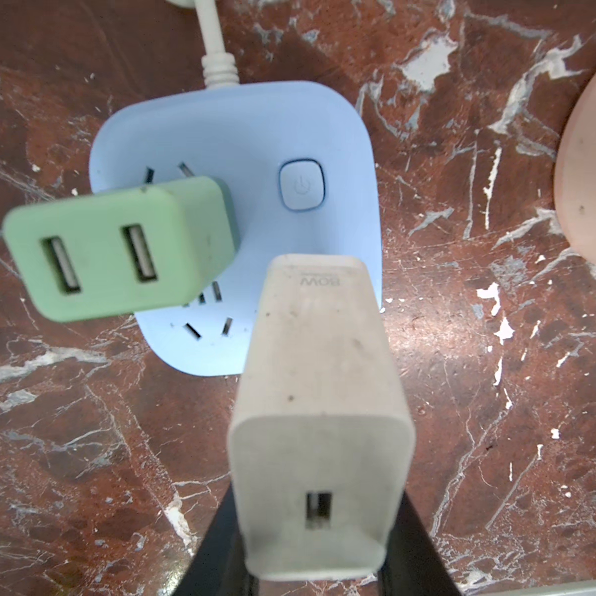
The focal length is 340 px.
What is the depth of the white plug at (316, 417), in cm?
5.5
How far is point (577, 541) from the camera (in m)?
0.245
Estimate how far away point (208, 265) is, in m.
0.086
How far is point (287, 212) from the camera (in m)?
0.119
